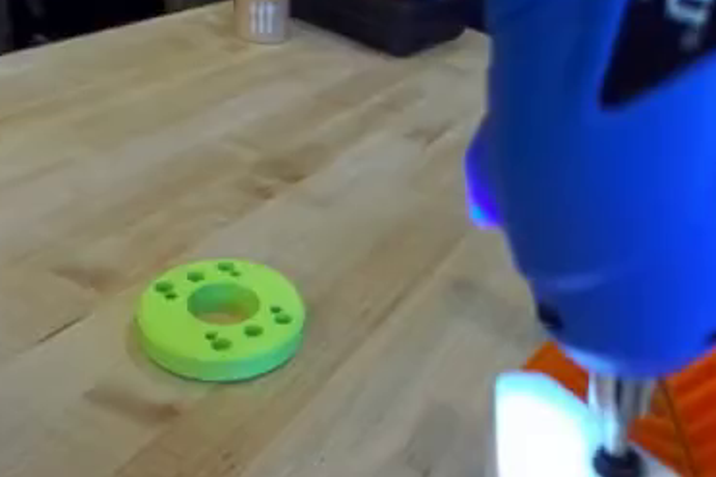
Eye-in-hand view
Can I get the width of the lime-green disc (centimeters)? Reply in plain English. The estimated width of the lime-green disc is 8.6 centimetres.
